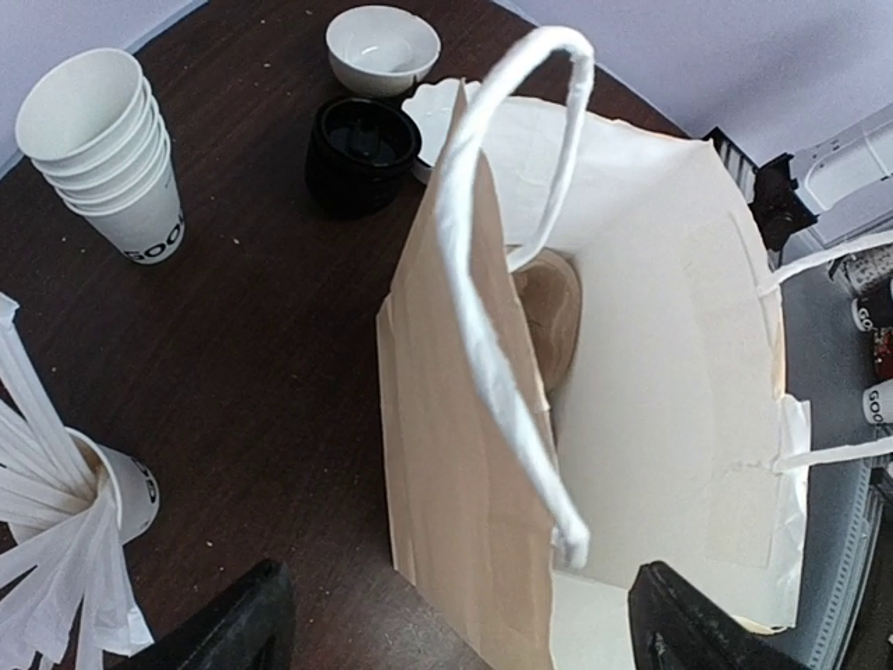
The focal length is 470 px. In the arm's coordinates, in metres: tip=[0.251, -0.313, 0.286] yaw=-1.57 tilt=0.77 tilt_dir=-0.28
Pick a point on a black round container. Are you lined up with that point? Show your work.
Black round container: pixel (364, 147)
Going straight down, the gripper lands at: (370, 518)
Error right in the image ≈ -0.030 m
Error up in the image ≈ 0.285 m
Image right, in the arm's axes = (cos(yaw), sin(yaw)) = (cos(-1.57), sin(-1.57)) = (0.001, -1.000)
Image up, in the arm's axes = (-sin(yaw), cos(yaw)) = (1.000, 0.001)
Move = error right * image right + error up * image up = -0.030 * (0.001, -1.000) + 0.285 * (1.000, 0.001) = (0.285, 0.030) m
New position = tip + move = (0.251, -0.313) + (0.285, 0.030) = (0.536, -0.283) m
Distance to move = sqrt(0.285^2 + 0.030^2) = 0.287 m
Lined up (within 0.02 m)? 0.287 >= 0.02, so no
